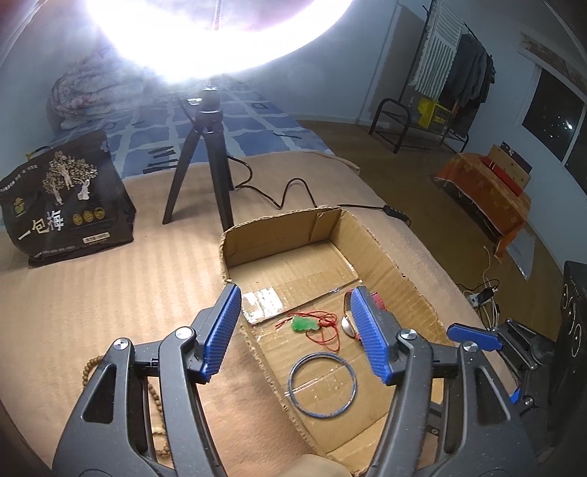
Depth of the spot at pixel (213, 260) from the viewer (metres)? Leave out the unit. 0.27
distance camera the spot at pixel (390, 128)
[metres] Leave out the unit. 2.02
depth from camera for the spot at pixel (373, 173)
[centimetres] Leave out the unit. 126
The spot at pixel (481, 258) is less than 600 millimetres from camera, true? No.
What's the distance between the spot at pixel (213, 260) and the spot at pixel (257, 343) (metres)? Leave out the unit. 0.12
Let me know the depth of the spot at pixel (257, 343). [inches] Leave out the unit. 8
